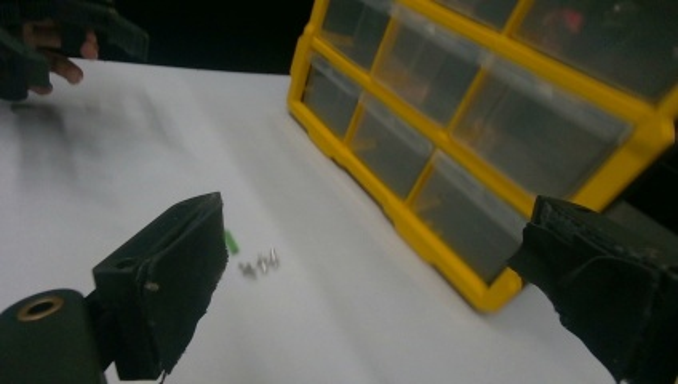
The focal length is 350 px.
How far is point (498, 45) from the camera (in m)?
0.283
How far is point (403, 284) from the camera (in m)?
0.332
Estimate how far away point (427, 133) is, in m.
0.347
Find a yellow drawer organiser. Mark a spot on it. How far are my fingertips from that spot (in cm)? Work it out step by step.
Where the fingertips would meet: at (365, 218), depth ≈ 11.2 cm
Yellow drawer organiser: at (480, 120), depth ≈ 30.5 cm
Ahead = object depth - fingertip depth = 30.5 - 11.2 = 19.3 cm
Right of the fingertips ≈ 11.7 cm
Down from the fingertips ≈ -7.1 cm
Total distance = √(ahead² + right² + down²) = √(19.3² + 11.7² + (-7.1)²) = 23.7 cm
